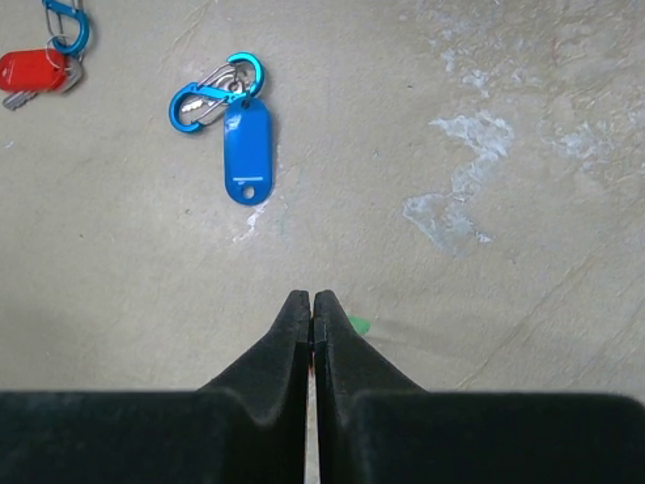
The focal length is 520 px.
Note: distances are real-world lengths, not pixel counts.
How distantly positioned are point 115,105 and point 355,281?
152 millimetres

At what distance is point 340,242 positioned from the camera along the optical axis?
0.23m

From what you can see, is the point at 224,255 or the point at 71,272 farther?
the point at 71,272

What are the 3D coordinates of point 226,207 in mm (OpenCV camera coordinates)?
(-45, -16, 241)

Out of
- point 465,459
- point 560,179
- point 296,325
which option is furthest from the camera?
point 560,179

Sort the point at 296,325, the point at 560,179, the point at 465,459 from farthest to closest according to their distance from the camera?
the point at 560,179, the point at 296,325, the point at 465,459

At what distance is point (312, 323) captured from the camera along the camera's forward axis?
114mm

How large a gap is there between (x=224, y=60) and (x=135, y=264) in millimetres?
108

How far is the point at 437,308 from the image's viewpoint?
0.701 ft

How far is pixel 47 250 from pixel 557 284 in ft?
0.80

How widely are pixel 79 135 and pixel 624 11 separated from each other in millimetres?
256

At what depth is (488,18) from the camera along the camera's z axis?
0.21 m

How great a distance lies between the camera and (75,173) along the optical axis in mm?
264

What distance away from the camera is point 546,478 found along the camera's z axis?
0.102ft

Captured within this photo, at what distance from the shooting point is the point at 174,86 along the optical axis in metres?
0.25

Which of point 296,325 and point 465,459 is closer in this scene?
point 465,459

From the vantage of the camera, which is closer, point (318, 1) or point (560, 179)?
point (560, 179)

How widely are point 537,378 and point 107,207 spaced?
0.21 meters

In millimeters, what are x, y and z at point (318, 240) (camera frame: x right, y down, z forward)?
(-2, -1, 228)

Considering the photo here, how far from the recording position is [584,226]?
0.20 meters

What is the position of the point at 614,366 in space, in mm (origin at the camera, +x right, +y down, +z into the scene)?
(111, 48, 195)

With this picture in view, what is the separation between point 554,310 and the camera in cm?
20.2

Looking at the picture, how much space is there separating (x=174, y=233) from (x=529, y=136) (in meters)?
0.16
